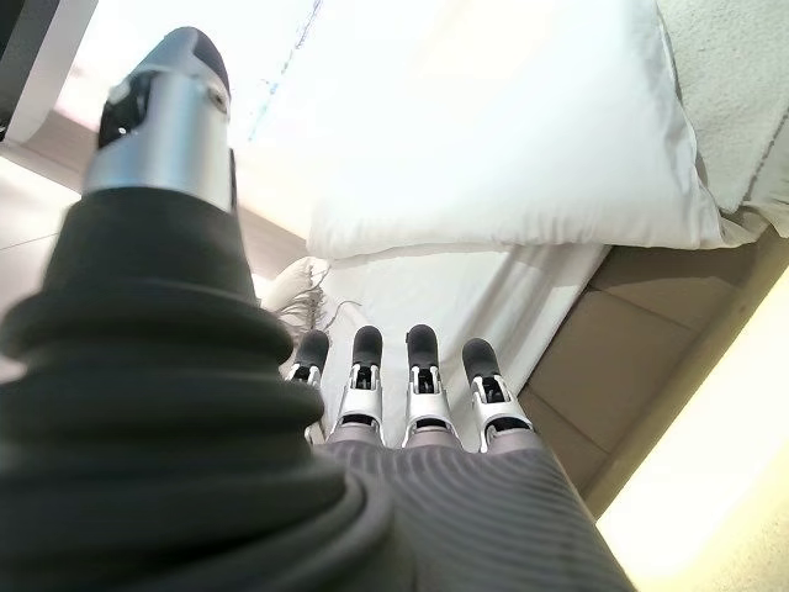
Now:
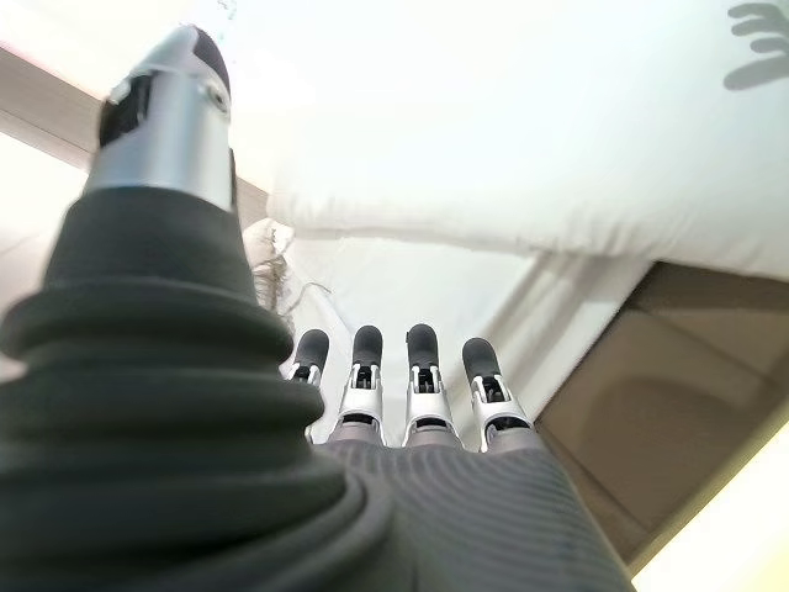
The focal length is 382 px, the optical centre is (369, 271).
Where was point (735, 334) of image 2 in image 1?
[664, 298]
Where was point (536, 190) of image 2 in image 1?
[502, 201]
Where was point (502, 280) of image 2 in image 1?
[486, 271]
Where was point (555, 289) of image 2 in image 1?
[526, 278]
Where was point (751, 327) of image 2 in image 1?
[675, 291]
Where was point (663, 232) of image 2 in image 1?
[588, 222]
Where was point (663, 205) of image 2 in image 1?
[584, 202]
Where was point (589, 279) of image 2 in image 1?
[556, 266]
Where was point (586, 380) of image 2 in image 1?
[560, 348]
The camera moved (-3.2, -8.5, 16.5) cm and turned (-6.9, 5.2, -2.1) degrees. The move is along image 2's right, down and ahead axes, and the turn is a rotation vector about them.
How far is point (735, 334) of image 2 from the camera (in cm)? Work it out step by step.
Match in image 1: (664, 298)
Lens distortion: too large to triangulate
Estimated depth ≈ 42.9 cm
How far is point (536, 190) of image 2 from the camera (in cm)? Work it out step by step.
Match in image 1: (502, 201)
Lens distortion: small
Corrected for the turn = (502, 201) rotated by (6.9, -5.2, 2.1) degrees = (471, 159)
Disparity in x = 471 − 536 = -65 px
Pixels from centre = 471 − 369 = 102 px
Depth = (focal length × move right − pixels from centre × move ahead) ÷ disparity = (382 × (-3.2) − 102 × 16.5) ÷ (-65) = (-1222.4 − 1683) ÷ (-65) = -2905.4 ÷ (-65) = 44.7 cm
